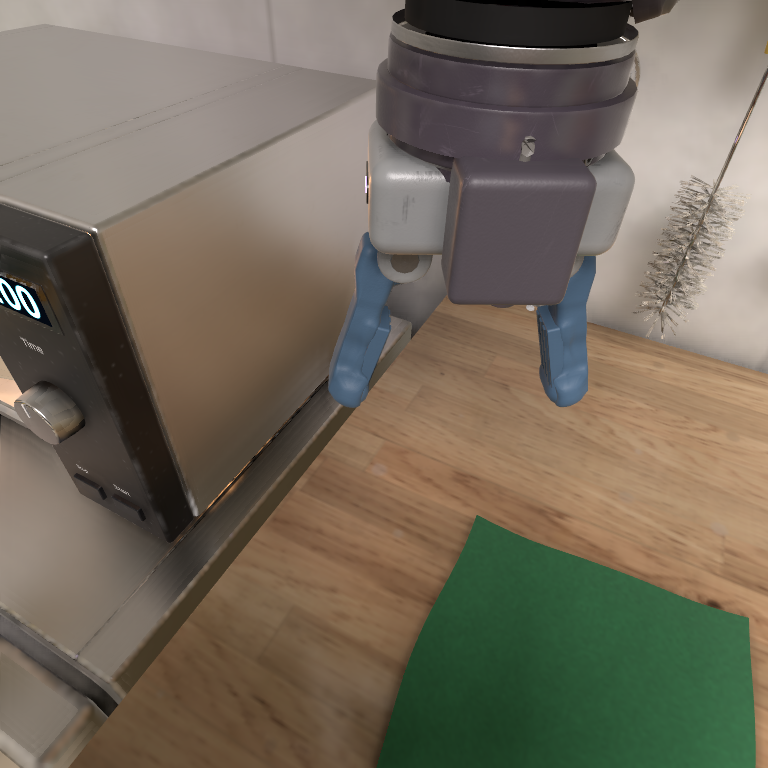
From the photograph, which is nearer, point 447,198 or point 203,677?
point 447,198

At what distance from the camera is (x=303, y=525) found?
0.43 m

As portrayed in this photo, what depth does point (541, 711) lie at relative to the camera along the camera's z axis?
0.34 m

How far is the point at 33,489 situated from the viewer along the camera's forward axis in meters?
0.52

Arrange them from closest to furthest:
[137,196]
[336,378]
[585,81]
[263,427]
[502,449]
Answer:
[585,81] < [336,378] < [137,196] < [502,449] < [263,427]

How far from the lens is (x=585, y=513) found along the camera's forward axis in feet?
1.46

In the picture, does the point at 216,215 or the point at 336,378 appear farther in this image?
the point at 216,215

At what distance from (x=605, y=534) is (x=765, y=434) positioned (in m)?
0.22

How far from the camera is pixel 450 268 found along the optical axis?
142 mm

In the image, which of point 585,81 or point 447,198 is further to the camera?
point 447,198

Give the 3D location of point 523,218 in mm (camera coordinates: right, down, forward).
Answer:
(33, -39, 130)

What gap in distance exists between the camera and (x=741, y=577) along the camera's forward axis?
0.41m

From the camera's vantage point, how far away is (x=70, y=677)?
0.41 meters

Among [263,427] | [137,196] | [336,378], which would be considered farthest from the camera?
[263,427]

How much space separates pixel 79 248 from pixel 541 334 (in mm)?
244

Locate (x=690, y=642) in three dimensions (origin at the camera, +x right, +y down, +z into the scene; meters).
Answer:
(0.206, 0.173, 0.367)

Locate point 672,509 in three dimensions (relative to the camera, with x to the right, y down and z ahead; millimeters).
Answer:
(238, 104, 451)

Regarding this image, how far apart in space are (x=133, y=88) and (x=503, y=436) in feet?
1.50

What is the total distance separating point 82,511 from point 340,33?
0.55 m

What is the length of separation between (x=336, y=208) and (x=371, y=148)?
373 millimetres

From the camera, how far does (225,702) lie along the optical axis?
0.34m

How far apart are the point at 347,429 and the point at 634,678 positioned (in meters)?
0.29

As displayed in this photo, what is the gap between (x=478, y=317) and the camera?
64.5 cm
